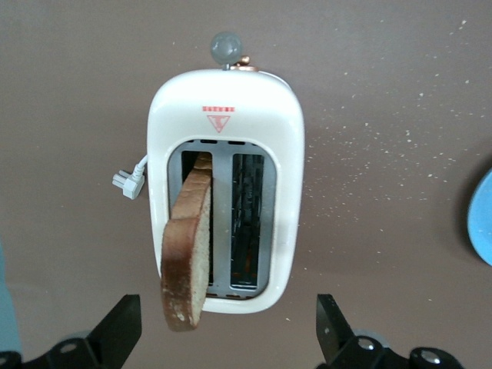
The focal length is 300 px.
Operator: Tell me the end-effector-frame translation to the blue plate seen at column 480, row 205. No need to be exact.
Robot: 31cm to the right, then 2cm up, then 22cm forward.
